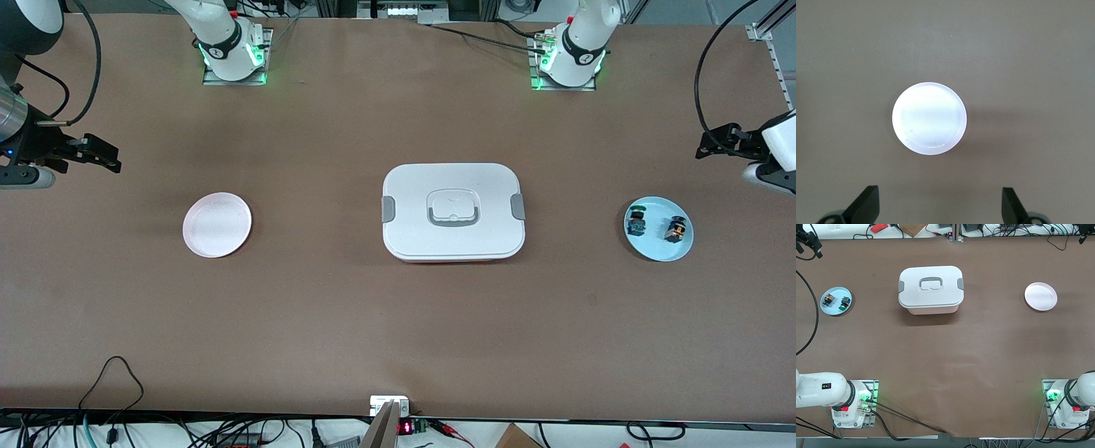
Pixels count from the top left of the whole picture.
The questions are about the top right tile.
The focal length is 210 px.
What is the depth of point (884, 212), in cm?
58.6
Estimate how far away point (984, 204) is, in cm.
58.2
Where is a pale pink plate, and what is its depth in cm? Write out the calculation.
Location: (929, 118)
Opposite edges: (892, 118), (966, 118)
Apparent span = 966 − 892 = 74 px
Real span ≈ 18.7 cm
Depth = focal length × real span / apparent span = 210 × 18.7 / 74 = 53.1 cm
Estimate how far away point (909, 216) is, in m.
0.588
